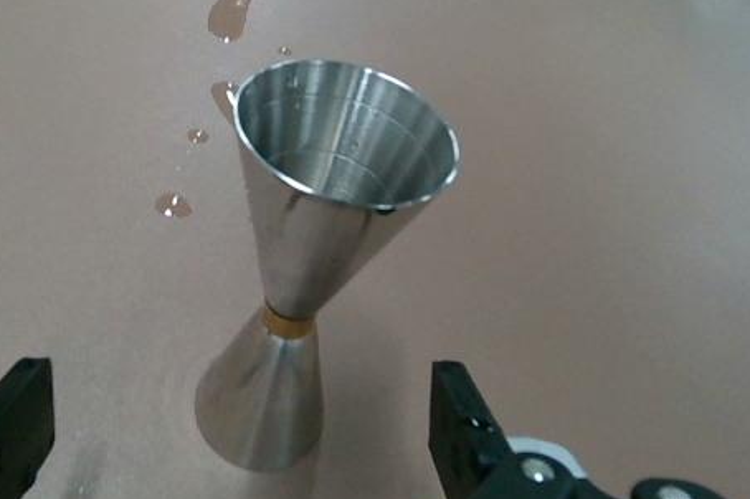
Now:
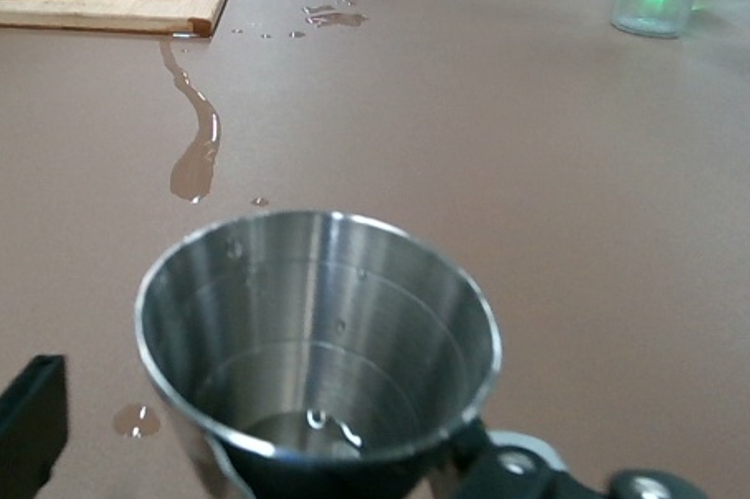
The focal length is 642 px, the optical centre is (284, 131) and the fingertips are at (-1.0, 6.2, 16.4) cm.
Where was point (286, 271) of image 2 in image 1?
[328, 103]
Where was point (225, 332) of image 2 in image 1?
[282, 135]
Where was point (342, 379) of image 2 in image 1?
[349, 181]
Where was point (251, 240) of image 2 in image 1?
[309, 77]
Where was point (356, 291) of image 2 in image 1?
[370, 123]
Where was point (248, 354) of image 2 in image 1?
[294, 153]
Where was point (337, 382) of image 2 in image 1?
[345, 183]
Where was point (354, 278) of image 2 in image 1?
[370, 114]
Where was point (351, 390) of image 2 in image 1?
[353, 189]
